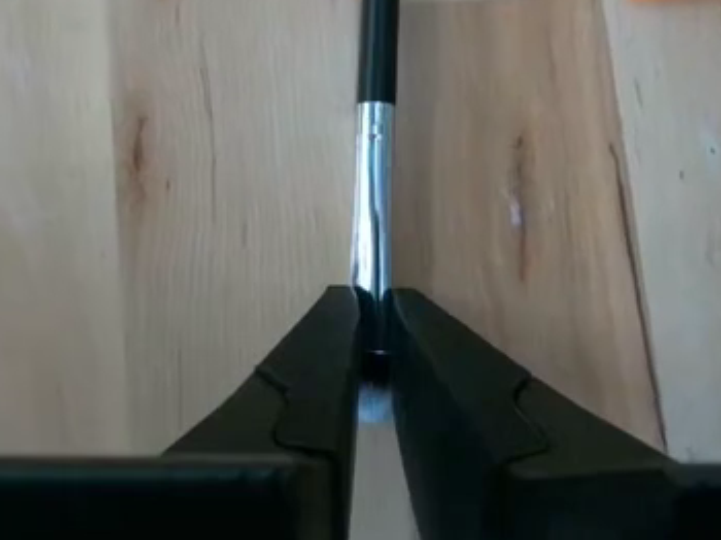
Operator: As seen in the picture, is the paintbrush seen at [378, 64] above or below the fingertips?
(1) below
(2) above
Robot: 2
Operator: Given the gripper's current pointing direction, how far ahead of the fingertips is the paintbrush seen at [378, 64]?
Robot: 0.4 in
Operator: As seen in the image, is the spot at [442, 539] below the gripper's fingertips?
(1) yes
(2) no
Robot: 1
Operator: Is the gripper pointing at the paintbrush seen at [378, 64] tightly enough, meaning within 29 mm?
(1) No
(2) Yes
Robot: 1
